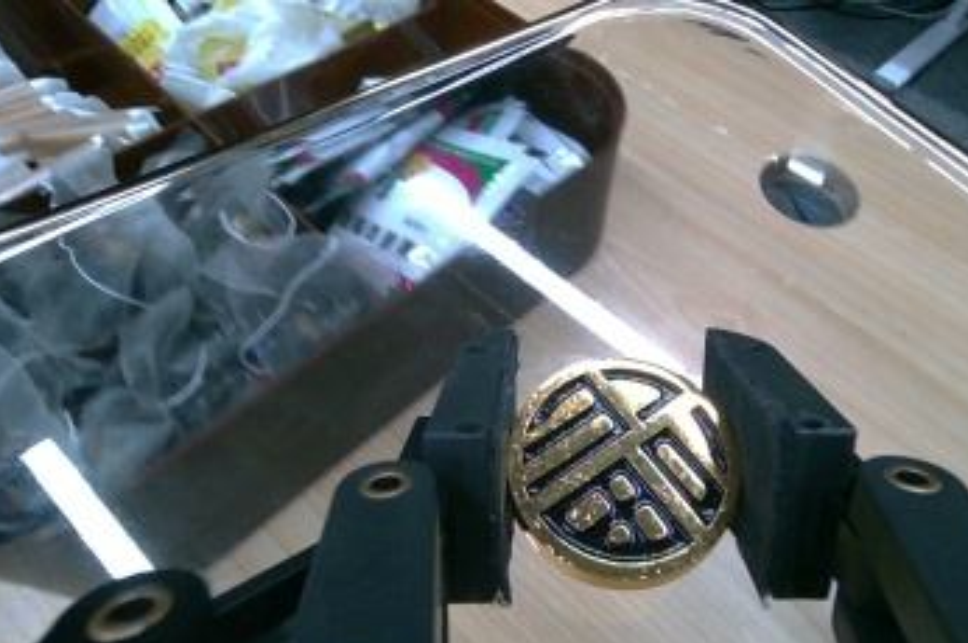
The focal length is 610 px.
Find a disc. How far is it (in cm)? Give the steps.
Pixel: (622, 471)
Edges: (622, 362), (622, 585)
Size in the image = 585 - 362 = 223 px
True size ≈ 3.1 cm
Depth = focal length * true size / size in the image = 610 * 3.1 / 223 = 8.5 cm
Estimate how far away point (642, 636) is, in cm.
18.9
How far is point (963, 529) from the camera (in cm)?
5.9
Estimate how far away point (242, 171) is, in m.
0.21
